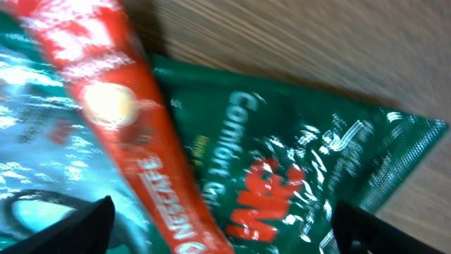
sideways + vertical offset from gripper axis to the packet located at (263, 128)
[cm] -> right: 2.0 centimeters, up: 2.3 centimeters
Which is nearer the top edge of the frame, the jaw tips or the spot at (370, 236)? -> the jaw tips
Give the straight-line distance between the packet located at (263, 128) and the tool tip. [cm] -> 4.3 centimeters
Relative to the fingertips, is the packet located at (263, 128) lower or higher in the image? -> higher
